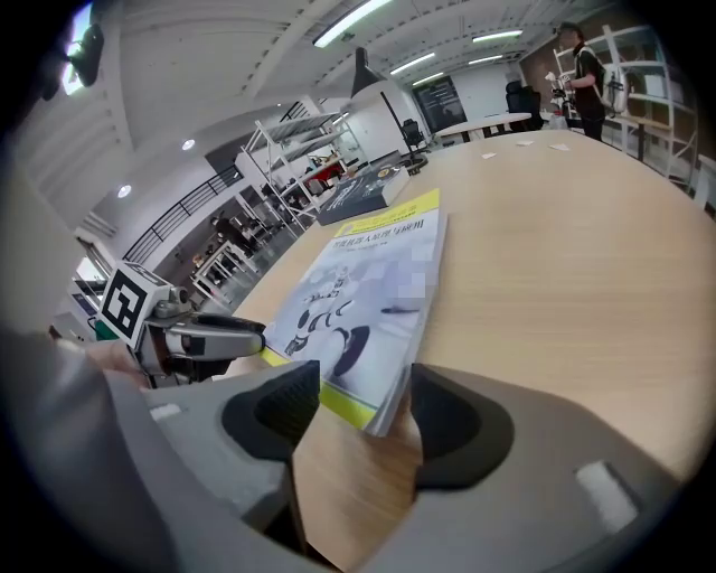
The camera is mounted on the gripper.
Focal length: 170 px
Of the two, point [285, 294] and point [453, 238], which is closest to the camera?
point [453, 238]

Work out whether point [313, 353] or point [341, 273] is the more distant one.
point [341, 273]

Tell me the distance between point [341, 273] and point [285, 294].
166 mm

Work out how far point [396, 433] is from the camera's viewpoint.
86 mm

